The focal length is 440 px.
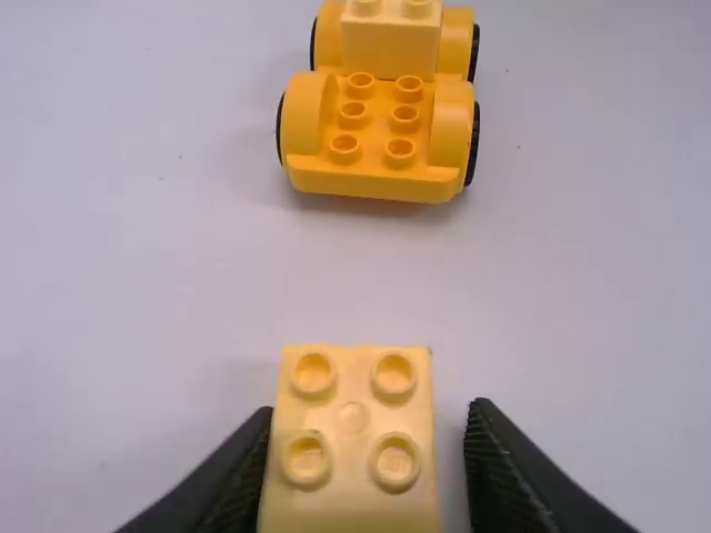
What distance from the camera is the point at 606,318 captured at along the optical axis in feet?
0.395

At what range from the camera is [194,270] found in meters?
0.131

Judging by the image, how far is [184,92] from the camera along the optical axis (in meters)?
0.182

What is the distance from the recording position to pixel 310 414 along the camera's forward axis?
86 mm

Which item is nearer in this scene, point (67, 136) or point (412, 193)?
point (412, 193)

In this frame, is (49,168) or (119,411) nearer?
(119,411)

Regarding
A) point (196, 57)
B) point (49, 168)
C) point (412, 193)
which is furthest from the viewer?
point (196, 57)

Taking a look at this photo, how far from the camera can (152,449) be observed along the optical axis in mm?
103

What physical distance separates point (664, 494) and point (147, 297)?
5.54 inches

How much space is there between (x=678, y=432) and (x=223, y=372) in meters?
0.113

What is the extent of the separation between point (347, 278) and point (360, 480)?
62 millimetres

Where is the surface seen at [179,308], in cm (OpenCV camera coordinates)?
(-5.3, 1.1, 12.4)

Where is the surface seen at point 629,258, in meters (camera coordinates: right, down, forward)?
(0.081, -0.004, 0.132)

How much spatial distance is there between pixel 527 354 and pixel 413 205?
0.059 m

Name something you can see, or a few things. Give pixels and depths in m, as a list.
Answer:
- pale-yellow four-studded plastic block (352, 478): 0.080 m

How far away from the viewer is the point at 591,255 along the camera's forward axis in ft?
0.434

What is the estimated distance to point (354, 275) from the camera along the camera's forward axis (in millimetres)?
130

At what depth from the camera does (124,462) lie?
0.332 feet
